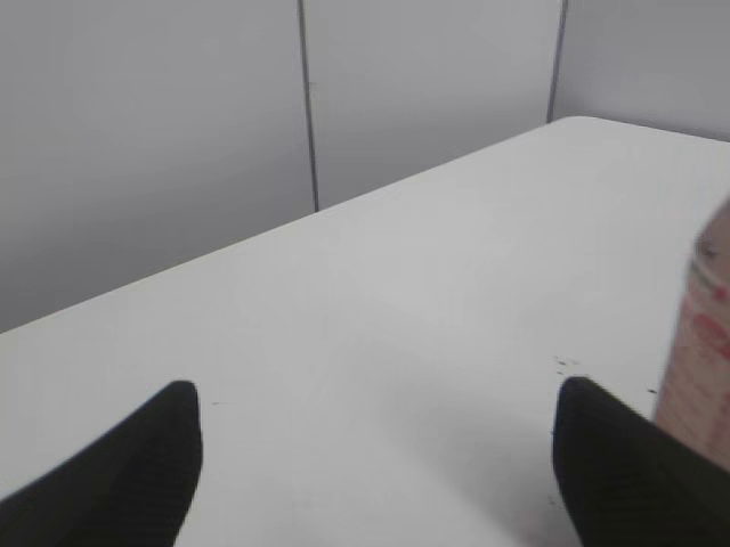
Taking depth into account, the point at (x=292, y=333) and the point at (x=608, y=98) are 58.5 centimetres apart.
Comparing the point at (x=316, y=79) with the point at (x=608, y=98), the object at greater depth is the point at (x=608, y=98).
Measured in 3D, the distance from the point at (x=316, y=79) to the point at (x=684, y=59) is 43.3 centimetres.
